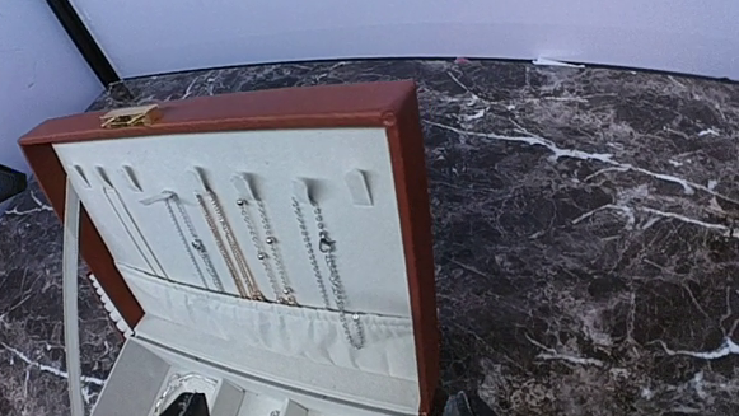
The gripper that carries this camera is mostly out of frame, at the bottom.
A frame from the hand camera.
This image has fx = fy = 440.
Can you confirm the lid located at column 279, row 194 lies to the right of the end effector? No.
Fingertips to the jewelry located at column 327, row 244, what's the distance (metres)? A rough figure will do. 0.09
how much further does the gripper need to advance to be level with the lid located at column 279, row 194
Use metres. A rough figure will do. 0.10
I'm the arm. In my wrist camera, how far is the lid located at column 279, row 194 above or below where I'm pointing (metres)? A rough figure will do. up: 0.01
